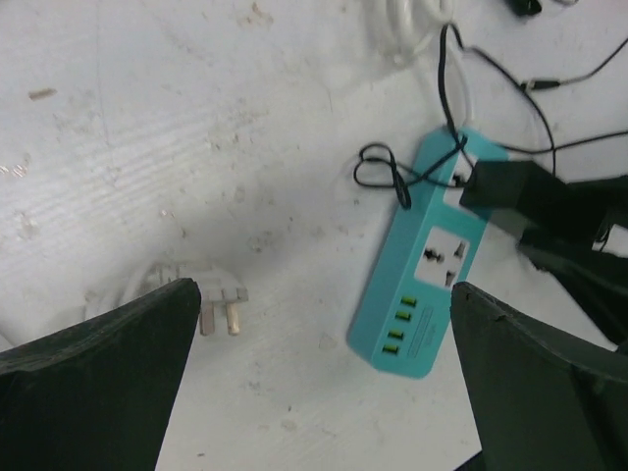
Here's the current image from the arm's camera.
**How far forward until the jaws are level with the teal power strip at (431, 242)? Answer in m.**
The teal power strip at (431, 242) is 0.085 m ahead.

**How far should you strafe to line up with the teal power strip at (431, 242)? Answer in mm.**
Maybe 62 mm to the right.

